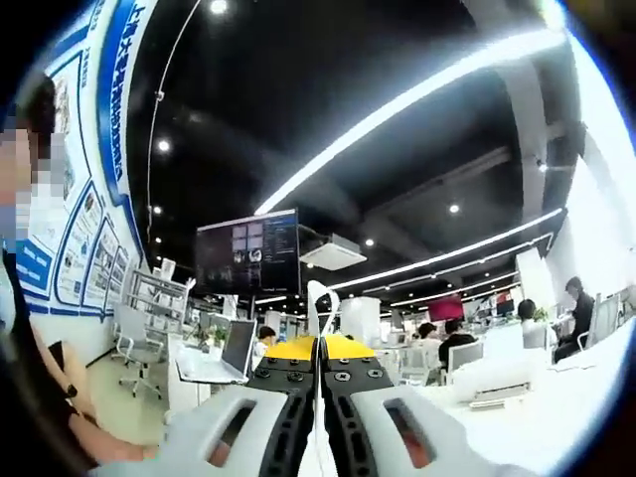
[request] Estimate depth: the dark screen at (248, 253).
[reply] 0.88 metres.
[request] Looking at this photo, what's the depth of the surface at (490, 222)?
[reply] 2.90 metres.
[request] Quick one: how much further out is the surface at (414, 136) than the laptop at (225, 353)?
[reply] 1.12 metres.
